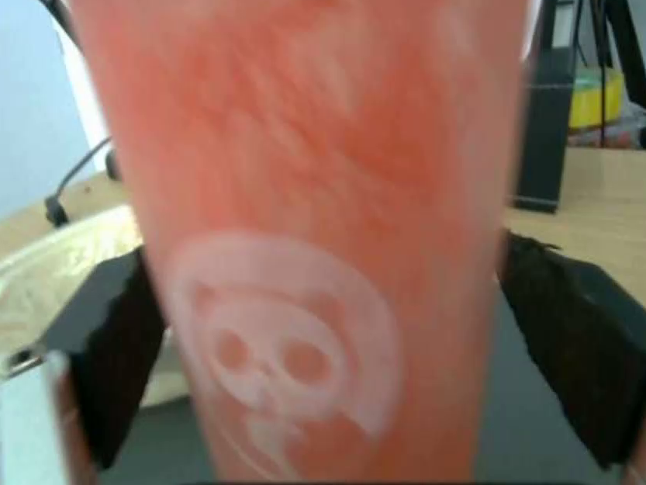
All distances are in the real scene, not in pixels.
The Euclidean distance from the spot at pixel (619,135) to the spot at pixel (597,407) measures 29.0 inches.
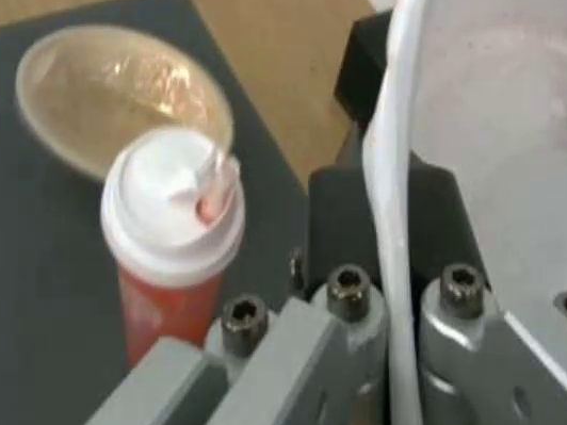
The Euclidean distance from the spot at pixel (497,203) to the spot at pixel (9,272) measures 18.1 inches.
